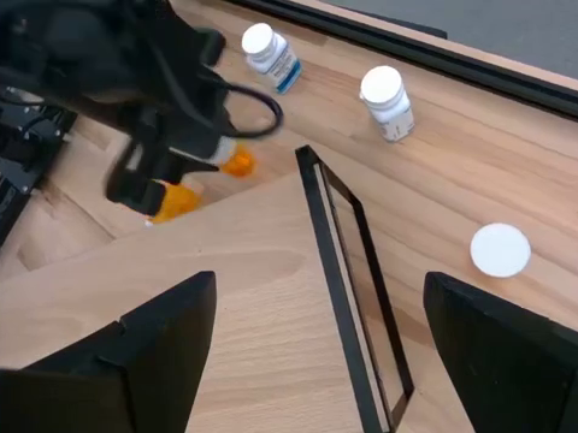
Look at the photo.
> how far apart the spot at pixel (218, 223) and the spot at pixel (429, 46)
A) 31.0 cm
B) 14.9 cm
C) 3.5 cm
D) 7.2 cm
A) 31.0 cm
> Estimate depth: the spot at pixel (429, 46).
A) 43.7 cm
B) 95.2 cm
A) 43.7 cm
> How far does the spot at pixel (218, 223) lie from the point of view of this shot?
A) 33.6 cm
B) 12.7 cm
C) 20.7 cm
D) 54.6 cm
A) 33.6 cm
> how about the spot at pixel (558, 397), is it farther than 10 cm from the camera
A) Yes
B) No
B) No
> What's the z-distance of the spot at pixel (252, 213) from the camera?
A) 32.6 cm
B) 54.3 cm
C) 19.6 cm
A) 32.6 cm
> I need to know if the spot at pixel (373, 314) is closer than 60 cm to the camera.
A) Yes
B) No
A) Yes
